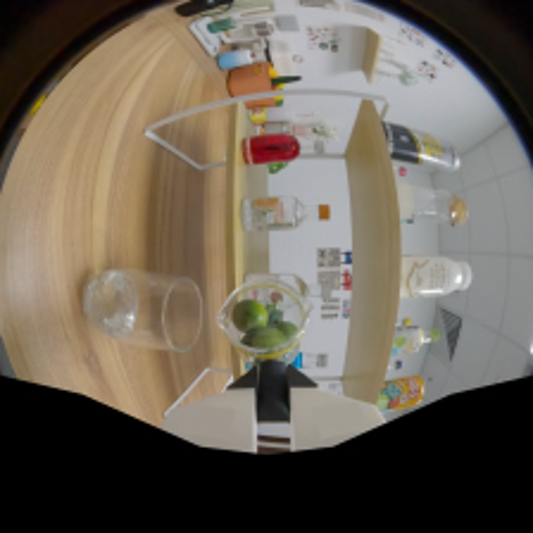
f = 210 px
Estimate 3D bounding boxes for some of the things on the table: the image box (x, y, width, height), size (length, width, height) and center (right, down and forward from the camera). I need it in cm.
clear drinking glass: [83, 269, 119, 83]; [6.4, 6.3, 13.6]; [-13.3, 3.8, 16.5] cm

